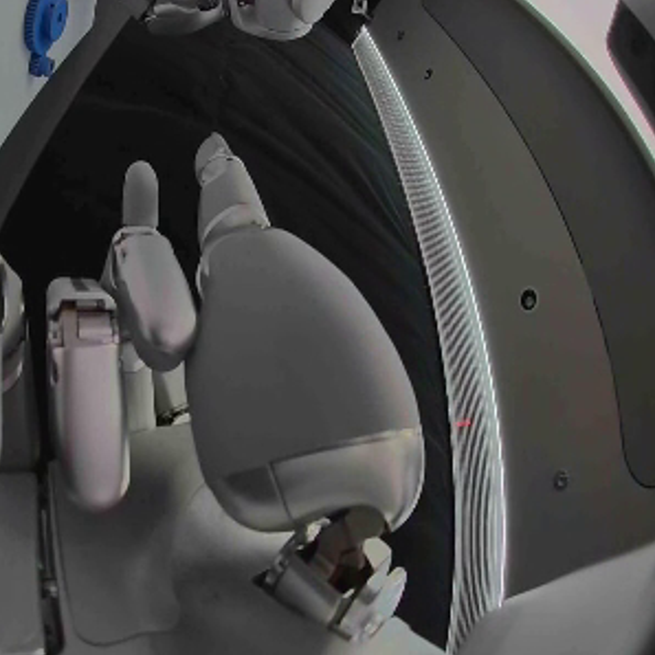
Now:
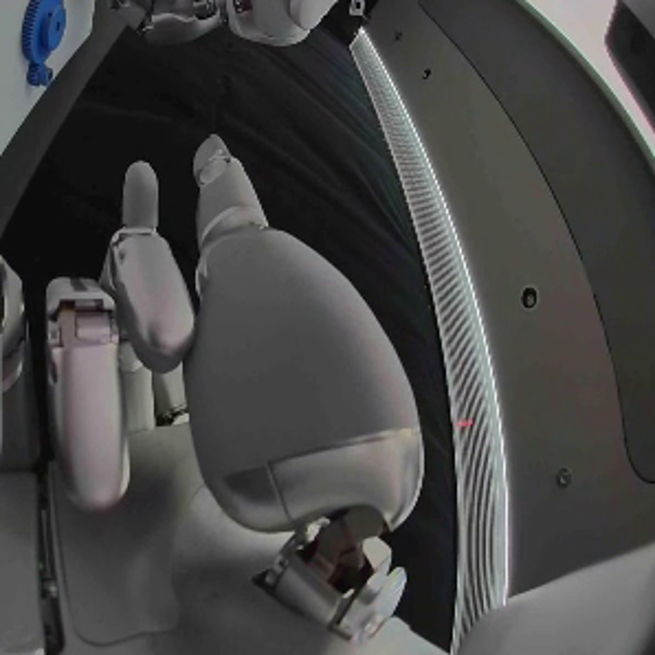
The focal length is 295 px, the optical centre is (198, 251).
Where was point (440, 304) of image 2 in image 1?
[440, 306]
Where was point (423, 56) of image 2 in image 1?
[424, 55]
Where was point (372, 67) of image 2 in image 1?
[374, 66]
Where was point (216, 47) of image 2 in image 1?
[218, 41]
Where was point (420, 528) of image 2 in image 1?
[419, 529]
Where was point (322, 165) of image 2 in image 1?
[322, 163]
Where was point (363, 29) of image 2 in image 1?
[365, 28]
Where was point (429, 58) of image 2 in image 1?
[431, 58]
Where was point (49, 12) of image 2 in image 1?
[51, 3]
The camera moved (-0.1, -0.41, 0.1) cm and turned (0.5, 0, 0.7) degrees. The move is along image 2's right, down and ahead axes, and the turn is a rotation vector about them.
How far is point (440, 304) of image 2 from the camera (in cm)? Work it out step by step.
In image 1: (440, 306)
Lens distortion: too large to triangulate
Depth ~ 113.0 cm
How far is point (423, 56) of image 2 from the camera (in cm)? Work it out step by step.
In image 1: (424, 55)
Lens distortion: too large to triangulate
Depth ~ 168.2 cm
